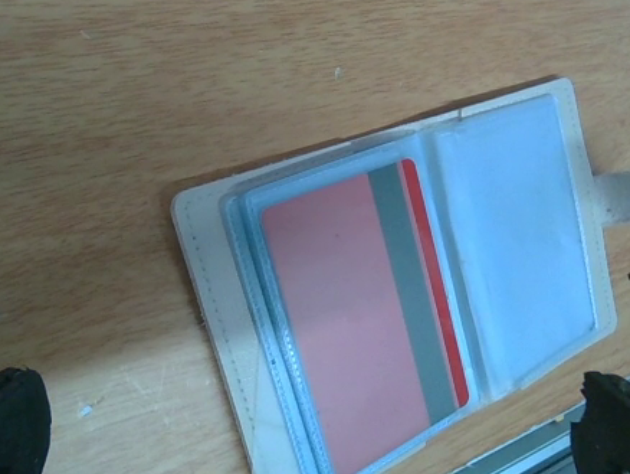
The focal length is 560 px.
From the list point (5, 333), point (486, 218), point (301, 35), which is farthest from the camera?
point (486, 218)

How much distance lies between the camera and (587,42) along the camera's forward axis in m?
0.219

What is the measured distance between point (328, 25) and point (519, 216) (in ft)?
0.309

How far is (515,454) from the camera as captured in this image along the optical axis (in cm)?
24.0

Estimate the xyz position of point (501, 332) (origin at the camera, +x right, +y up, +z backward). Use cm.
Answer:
(6.4, -3.3, -19.8)

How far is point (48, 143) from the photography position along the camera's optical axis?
0.443 ft

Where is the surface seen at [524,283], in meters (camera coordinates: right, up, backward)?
(0.074, -0.016, -0.201)

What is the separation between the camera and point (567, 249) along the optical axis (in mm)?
211

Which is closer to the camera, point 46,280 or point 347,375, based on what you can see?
point 46,280

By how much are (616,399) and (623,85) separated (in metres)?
0.190

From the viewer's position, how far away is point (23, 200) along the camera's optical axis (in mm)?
134

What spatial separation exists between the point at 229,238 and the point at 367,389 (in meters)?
0.064

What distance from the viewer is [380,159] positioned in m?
0.170

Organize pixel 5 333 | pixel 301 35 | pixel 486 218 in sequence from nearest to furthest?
pixel 5 333 < pixel 301 35 < pixel 486 218

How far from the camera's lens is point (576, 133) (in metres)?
0.213

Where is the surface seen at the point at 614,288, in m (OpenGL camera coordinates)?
(0.125, -0.021, -0.237)

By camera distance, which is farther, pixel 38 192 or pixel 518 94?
pixel 518 94

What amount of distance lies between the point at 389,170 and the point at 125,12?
8.6 centimetres

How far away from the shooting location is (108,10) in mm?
138

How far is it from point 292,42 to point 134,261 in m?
0.077

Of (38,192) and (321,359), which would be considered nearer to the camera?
(38,192)

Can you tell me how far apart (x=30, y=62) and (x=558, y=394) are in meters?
0.216

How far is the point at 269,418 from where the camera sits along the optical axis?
16.4cm
